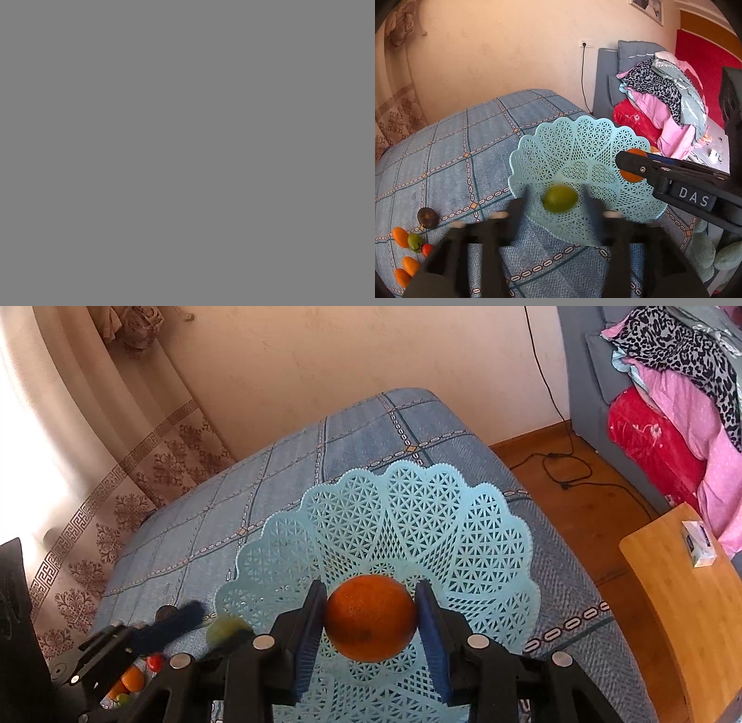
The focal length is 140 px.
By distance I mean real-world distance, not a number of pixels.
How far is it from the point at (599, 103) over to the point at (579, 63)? Roughly 528 mm.
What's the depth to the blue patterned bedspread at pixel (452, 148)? Roughly 280 mm.
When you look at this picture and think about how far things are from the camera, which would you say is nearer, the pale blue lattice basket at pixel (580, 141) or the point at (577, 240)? The point at (577, 240).
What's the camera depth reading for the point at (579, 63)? Roughly 1220 mm.
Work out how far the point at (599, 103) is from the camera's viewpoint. Roughly 1546 mm.
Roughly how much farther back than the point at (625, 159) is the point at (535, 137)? Roughly 96 mm.
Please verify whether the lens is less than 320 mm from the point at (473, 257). Yes.
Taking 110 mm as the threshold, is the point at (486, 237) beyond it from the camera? No.
